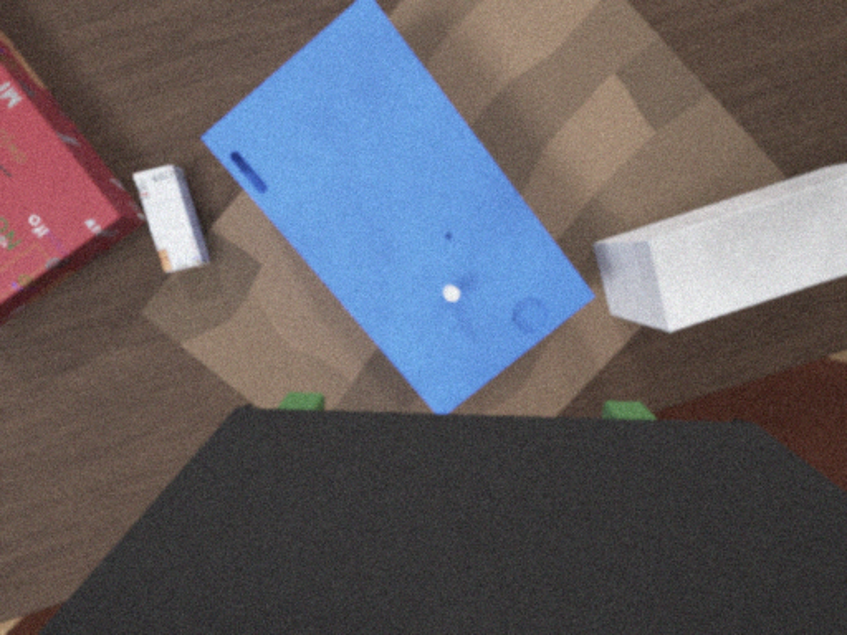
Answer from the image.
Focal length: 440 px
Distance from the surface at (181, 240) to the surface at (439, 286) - 18 centimetres
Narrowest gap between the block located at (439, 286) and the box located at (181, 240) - 4 centimetres
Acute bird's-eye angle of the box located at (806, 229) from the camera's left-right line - 18 degrees
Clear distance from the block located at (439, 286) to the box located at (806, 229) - 3 centimetres
